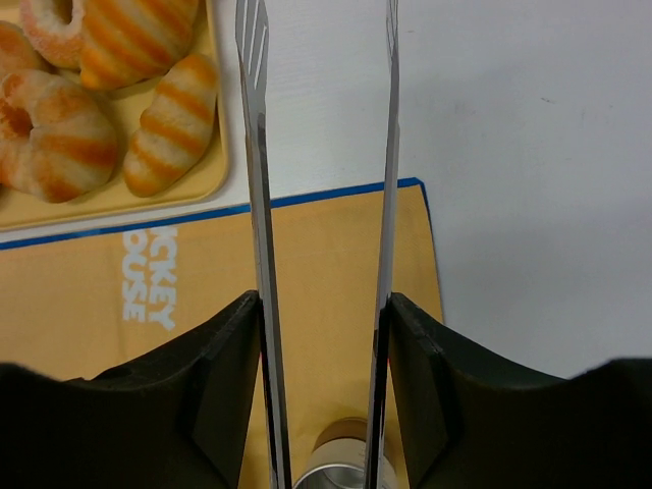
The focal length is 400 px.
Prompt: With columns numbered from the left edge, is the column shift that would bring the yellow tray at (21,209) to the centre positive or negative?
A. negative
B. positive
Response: B. positive

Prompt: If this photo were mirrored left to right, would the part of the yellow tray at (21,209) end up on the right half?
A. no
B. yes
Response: B. yes

